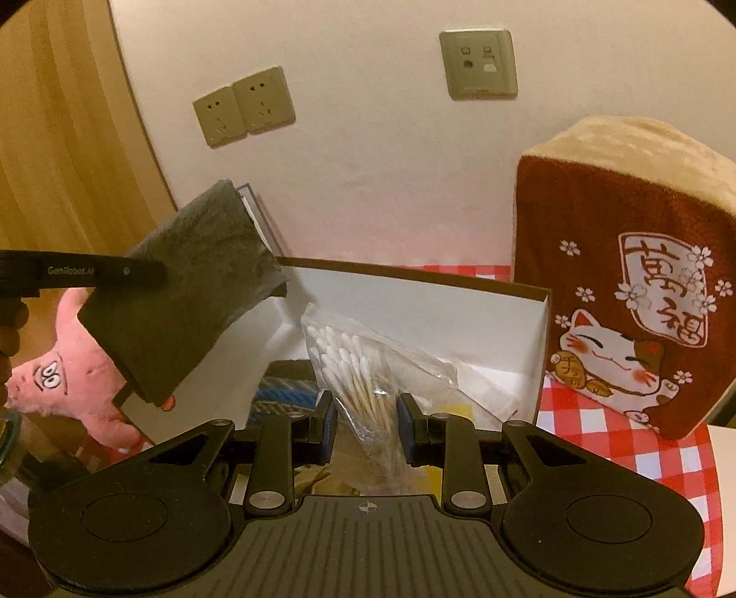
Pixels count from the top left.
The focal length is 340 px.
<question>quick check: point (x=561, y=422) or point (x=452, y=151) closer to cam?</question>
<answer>point (x=561, y=422)</answer>
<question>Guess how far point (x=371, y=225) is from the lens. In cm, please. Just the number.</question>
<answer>51.3</answer>
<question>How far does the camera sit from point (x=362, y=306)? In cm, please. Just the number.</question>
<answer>37.7</answer>
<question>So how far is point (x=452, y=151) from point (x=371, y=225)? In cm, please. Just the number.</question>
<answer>17.0</answer>
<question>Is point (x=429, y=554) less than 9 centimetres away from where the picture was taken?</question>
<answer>Yep.</answer>
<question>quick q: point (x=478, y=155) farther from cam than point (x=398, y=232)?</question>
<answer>Nope.</answer>
